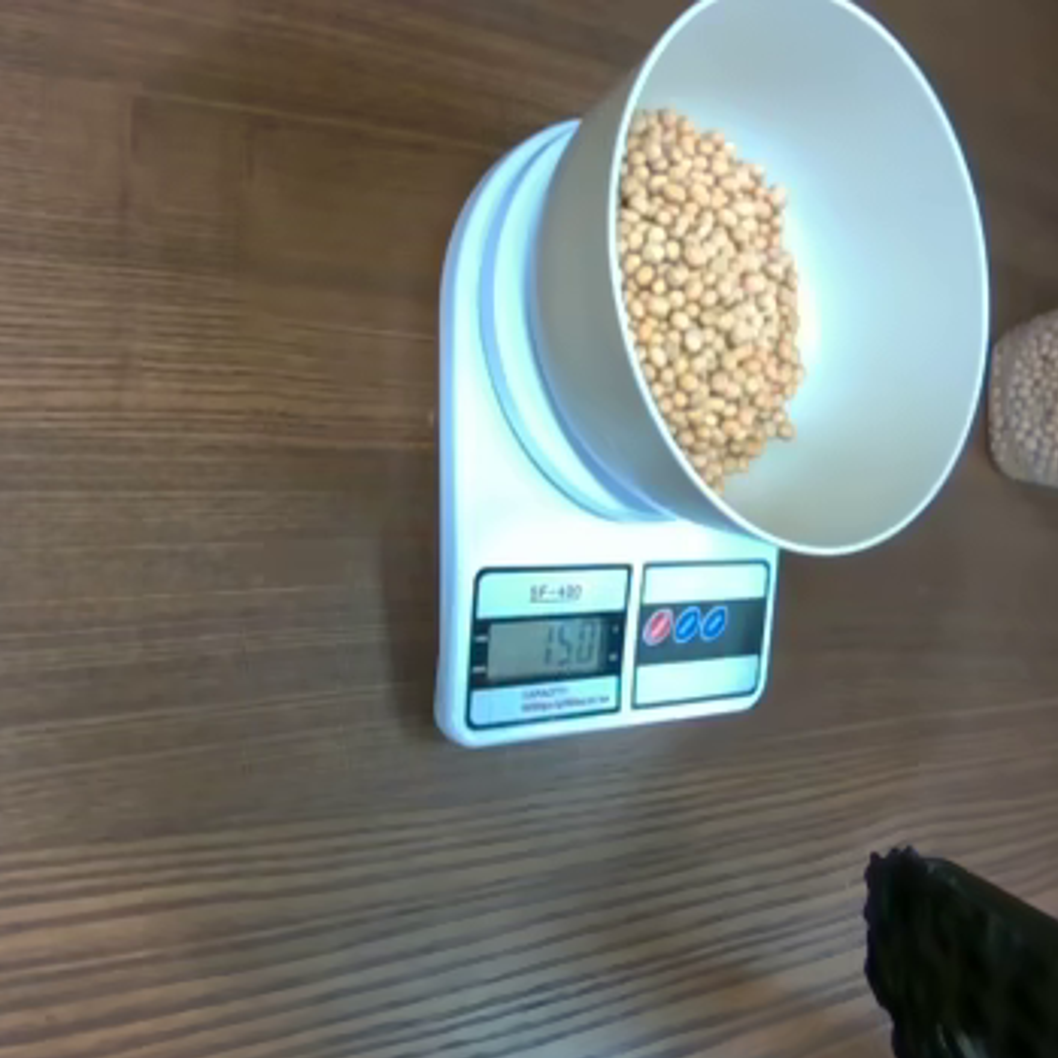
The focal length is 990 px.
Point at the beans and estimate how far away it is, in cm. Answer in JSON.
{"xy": [701, 289], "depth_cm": 31.3}
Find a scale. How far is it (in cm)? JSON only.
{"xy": [556, 644], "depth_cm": 34.4}
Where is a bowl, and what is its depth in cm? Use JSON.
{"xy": [886, 274], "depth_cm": 34.7}
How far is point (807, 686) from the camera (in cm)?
43.5
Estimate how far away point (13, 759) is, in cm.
27.4
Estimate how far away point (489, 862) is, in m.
0.35
